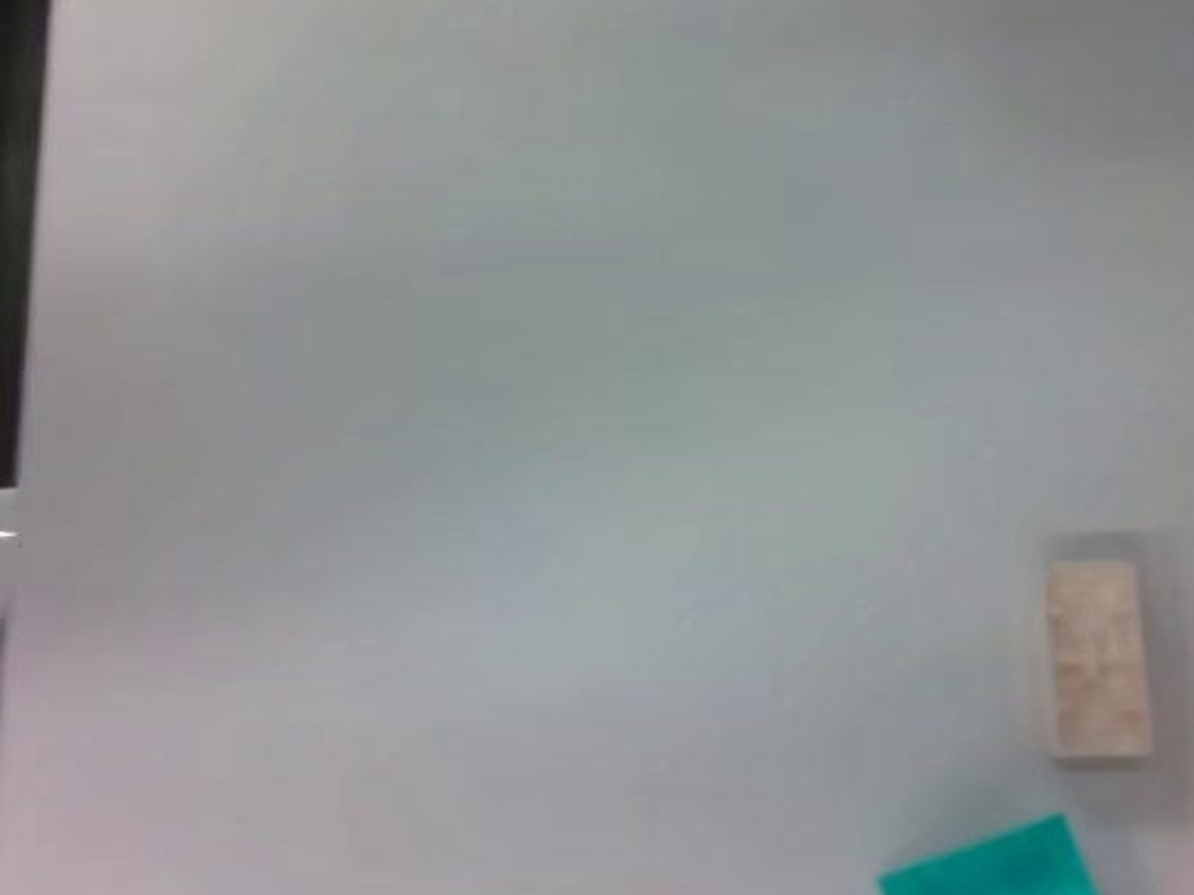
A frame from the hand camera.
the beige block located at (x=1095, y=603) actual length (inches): 1.4
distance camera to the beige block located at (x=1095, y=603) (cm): 24.0
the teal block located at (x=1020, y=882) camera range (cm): 22.4
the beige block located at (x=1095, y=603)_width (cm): 1.6
